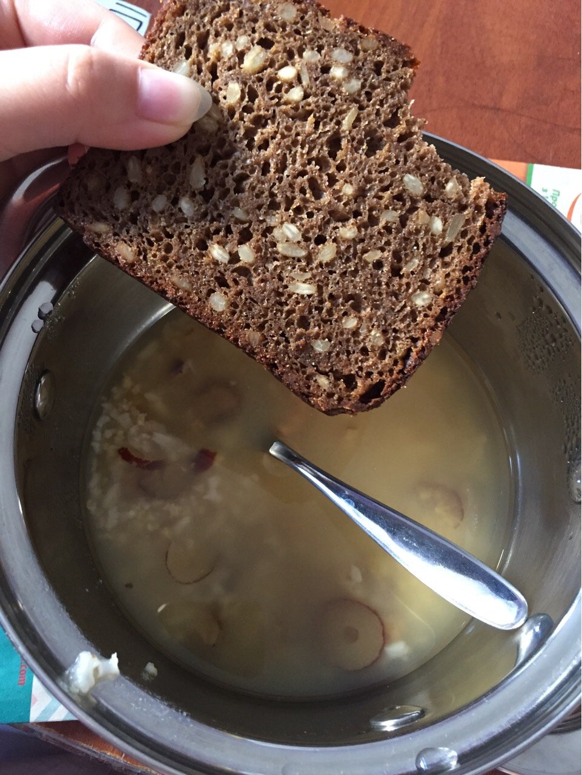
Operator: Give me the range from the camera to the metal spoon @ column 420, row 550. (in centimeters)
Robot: The camera is 27.3 cm from the metal spoon @ column 420, row 550.
